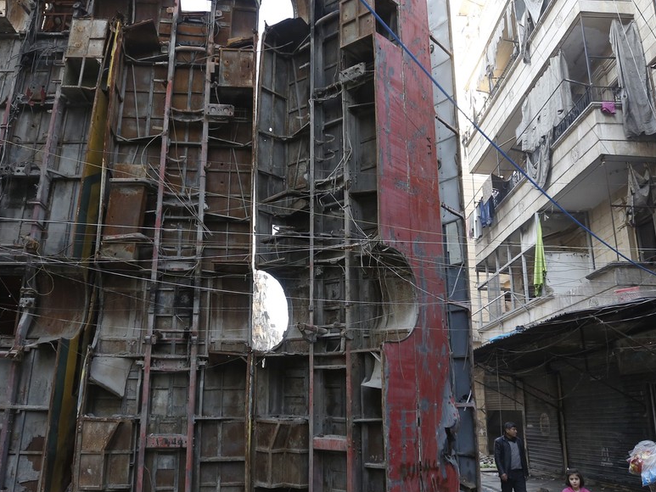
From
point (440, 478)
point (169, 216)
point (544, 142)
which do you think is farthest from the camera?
point (544, 142)

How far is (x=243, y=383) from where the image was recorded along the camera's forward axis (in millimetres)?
11345

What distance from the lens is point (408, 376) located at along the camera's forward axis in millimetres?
9866

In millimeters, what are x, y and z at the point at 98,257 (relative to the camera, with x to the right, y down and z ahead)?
(-4473, 222, 11379)

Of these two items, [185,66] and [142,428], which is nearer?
[142,428]

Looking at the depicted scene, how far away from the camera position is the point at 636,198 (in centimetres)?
1426

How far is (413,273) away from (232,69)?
234 inches

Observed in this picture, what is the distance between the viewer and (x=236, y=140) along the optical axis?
42.5 feet

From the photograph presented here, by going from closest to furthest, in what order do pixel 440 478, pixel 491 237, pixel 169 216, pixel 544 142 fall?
pixel 440 478, pixel 169 216, pixel 544 142, pixel 491 237

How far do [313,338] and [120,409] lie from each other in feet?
12.9

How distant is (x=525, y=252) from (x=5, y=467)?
15.5m

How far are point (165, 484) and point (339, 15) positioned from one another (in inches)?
380

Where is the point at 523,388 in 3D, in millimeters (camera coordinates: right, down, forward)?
(6541, 4782, 20134)

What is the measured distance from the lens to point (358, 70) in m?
11.5

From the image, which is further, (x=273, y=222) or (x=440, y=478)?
(x=273, y=222)

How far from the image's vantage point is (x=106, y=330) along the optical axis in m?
11.6

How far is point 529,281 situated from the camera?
19.7 m

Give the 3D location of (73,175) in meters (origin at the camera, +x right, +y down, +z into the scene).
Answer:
(-5.56, -1.54, 12.76)

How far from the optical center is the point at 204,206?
12098 millimetres

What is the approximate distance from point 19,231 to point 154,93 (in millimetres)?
4197

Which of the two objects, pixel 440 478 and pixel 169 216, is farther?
pixel 169 216

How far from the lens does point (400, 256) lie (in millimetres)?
10444

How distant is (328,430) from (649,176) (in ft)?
33.8
